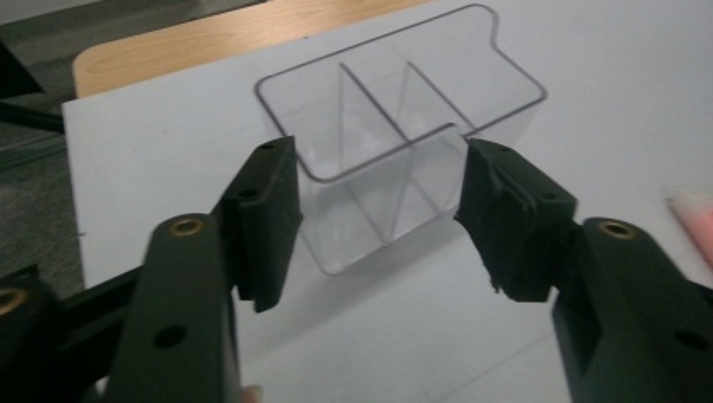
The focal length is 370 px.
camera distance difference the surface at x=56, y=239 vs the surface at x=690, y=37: 59 centimeters
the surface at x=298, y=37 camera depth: 36 centimeters
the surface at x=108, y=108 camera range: 28 centimeters
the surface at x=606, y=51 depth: 33 centimeters
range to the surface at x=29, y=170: 103 centimeters
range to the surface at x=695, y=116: 29 centimeters
